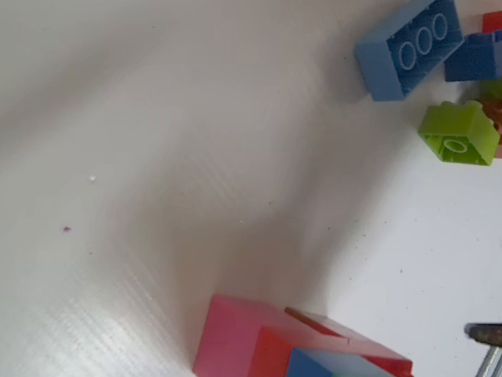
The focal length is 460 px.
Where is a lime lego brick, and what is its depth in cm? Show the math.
Pixel: (458, 131)
Opposite edges: (419, 128), (498, 134)
Size in the image = sqrt((498 - 419)^2 + (134 - 128)^2) = 79 px
Physical size ≈ 4.4 cm
Distance = focal length * physical size / size in the image = 460 * 4.4 / 79 = 25.6 cm
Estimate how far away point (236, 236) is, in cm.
20.2
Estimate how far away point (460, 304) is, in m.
0.313
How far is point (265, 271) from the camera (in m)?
0.212
